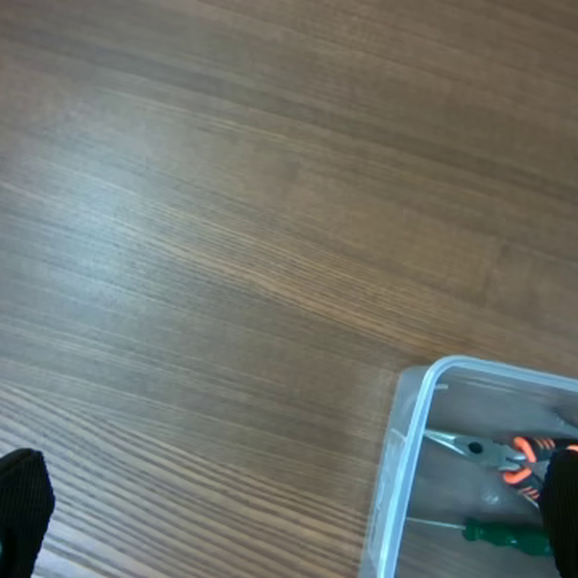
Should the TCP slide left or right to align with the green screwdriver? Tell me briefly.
In this image, the green screwdriver sits on the gripper's right.
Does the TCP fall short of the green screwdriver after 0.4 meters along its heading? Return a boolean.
false
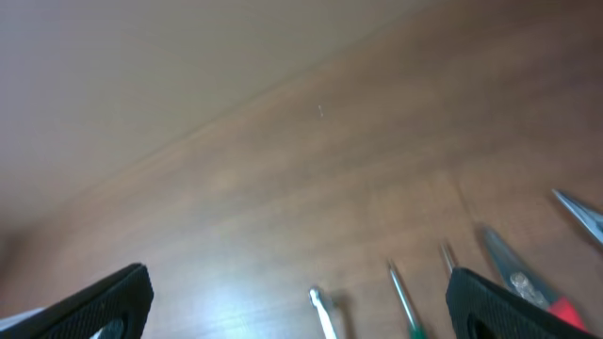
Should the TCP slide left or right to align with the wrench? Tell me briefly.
In this image, the wrench sits on the gripper's right.
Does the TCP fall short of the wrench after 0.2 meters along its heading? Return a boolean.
false
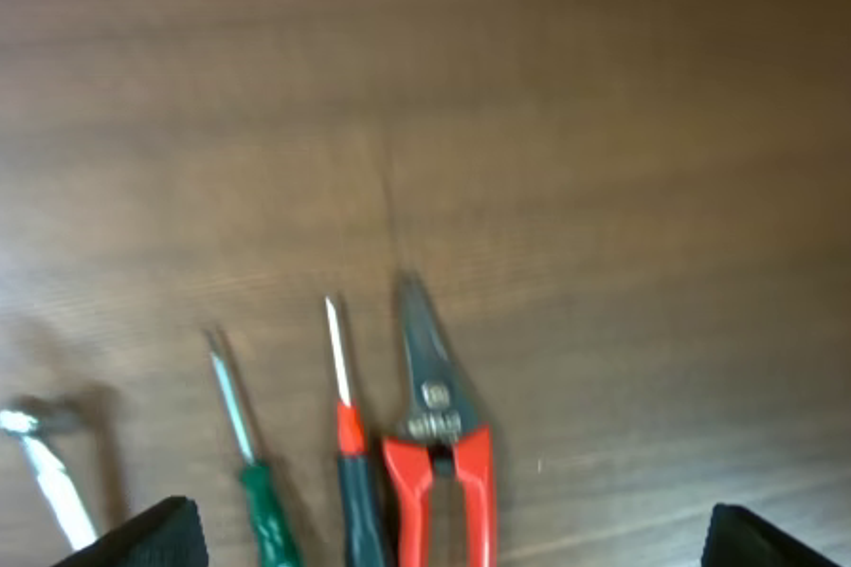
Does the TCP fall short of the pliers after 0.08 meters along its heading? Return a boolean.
true
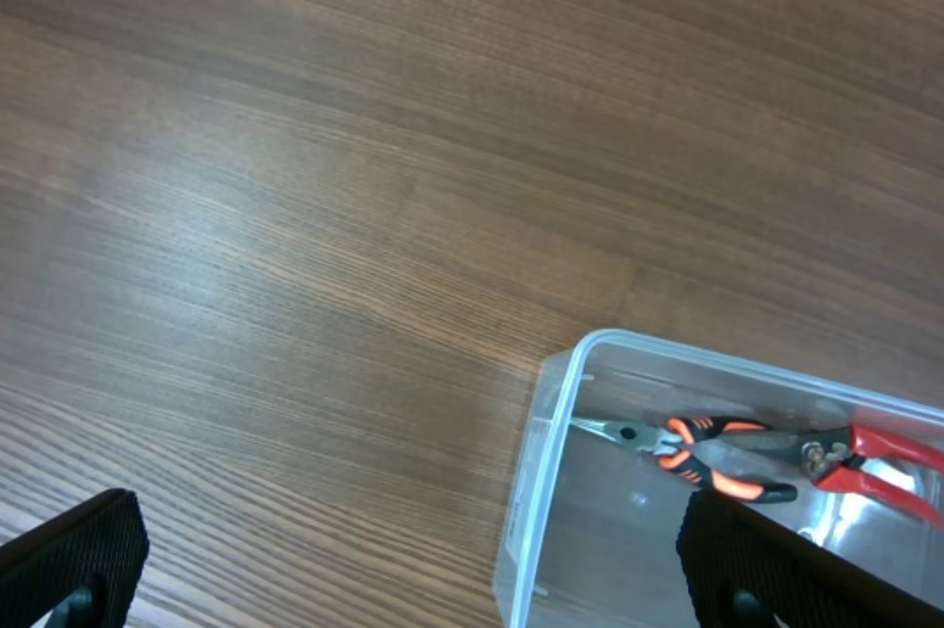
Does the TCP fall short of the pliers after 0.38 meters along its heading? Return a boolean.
false
